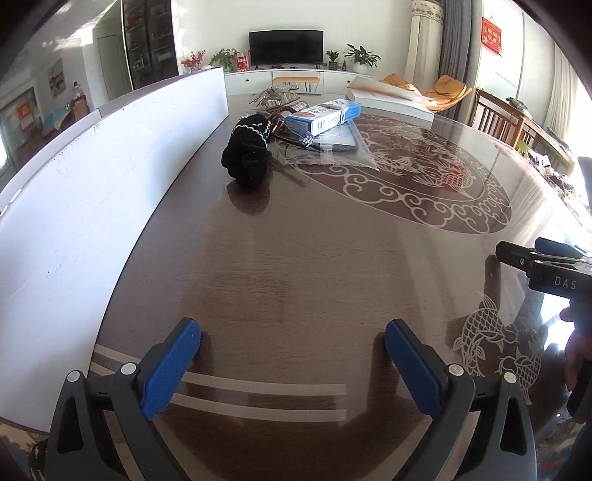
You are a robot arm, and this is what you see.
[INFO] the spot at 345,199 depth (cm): 19
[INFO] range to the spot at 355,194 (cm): 20
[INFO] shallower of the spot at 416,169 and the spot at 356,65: spot at 416,169
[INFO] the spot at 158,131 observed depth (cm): 17
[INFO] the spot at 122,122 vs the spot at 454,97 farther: spot at 454,97
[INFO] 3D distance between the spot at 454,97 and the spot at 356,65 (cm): 126
